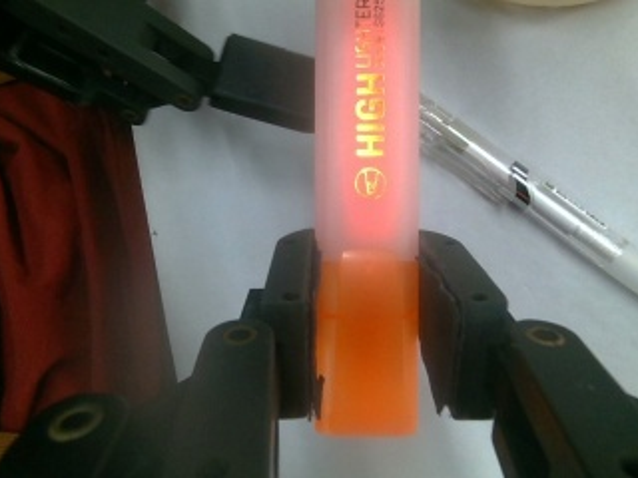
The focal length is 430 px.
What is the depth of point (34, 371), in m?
0.23
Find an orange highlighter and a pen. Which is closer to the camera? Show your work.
Orange highlighter: at (365, 52), depth ≈ 8.0 cm
Pen: at (455, 144), depth ≈ 15.5 cm
Compare the depths: 8.0 < 15.5
Closer: orange highlighter
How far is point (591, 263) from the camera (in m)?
0.14
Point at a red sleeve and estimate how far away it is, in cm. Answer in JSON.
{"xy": [34, 323], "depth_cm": 23.2}
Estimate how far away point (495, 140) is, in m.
0.16
